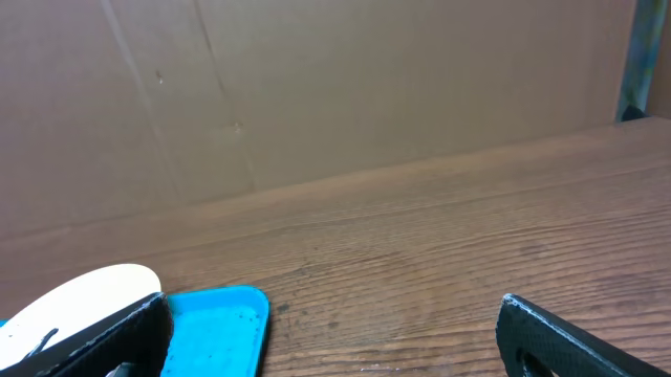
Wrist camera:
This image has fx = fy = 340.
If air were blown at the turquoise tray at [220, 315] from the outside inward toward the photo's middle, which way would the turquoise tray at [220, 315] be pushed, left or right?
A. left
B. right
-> B
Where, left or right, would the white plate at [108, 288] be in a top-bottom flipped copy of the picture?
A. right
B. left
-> B
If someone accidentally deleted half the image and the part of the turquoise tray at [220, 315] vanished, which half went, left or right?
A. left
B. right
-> A
